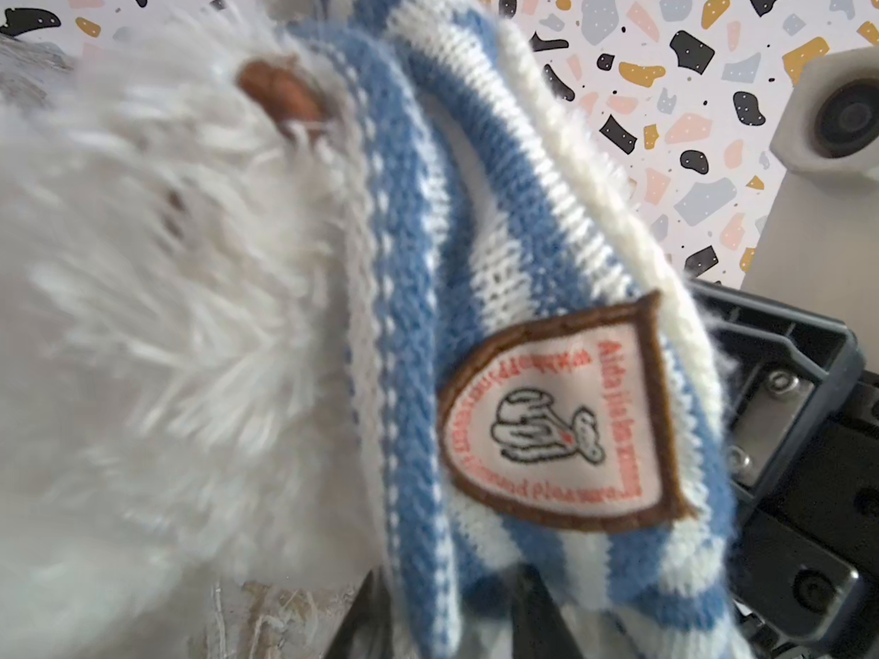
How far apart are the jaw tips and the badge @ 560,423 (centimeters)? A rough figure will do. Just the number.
5
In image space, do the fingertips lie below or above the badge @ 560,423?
below
